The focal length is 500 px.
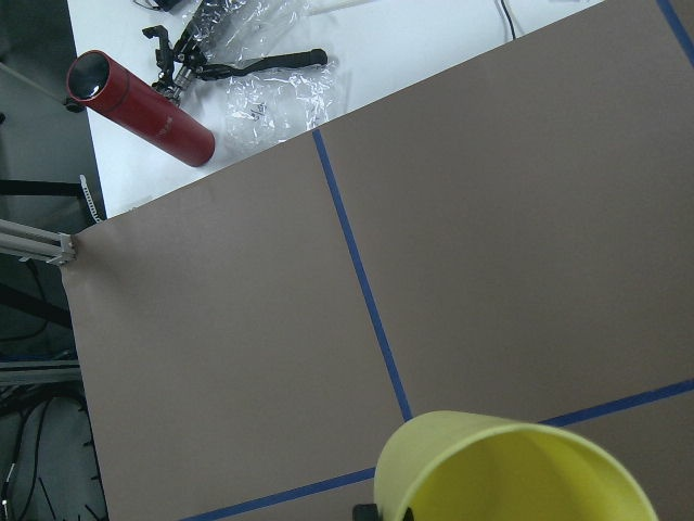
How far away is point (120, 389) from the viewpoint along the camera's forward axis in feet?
2.094

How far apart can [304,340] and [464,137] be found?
291 mm

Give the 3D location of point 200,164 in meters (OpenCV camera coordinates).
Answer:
(-0.223, -0.150, 0.765)

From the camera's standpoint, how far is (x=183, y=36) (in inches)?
29.78

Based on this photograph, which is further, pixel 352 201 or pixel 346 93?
pixel 346 93

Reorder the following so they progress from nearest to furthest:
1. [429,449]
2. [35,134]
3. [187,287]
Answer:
[429,449], [187,287], [35,134]

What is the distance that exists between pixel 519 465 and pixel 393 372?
32.4 centimetres

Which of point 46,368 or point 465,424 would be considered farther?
point 46,368

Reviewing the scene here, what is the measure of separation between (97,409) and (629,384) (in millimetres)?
615

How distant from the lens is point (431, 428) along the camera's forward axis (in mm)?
200

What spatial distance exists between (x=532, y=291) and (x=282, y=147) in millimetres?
338

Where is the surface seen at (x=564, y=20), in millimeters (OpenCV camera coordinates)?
(237, -266, 549)

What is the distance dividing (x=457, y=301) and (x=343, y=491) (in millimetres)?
237

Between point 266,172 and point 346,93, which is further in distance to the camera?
point 346,93

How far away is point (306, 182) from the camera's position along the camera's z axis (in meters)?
0.608

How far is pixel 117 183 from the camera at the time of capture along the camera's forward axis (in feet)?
2.634

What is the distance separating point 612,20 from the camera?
53.5cm

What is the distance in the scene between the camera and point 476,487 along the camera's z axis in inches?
9.14

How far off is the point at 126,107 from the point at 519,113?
1.510ft

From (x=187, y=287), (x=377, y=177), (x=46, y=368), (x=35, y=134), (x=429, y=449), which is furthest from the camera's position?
(x=35, y=134)

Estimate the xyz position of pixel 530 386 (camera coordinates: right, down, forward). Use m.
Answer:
(0.183, 0.123, 0.504)

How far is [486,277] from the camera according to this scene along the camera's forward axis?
0.532 metres

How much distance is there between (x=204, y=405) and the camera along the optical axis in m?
0.601
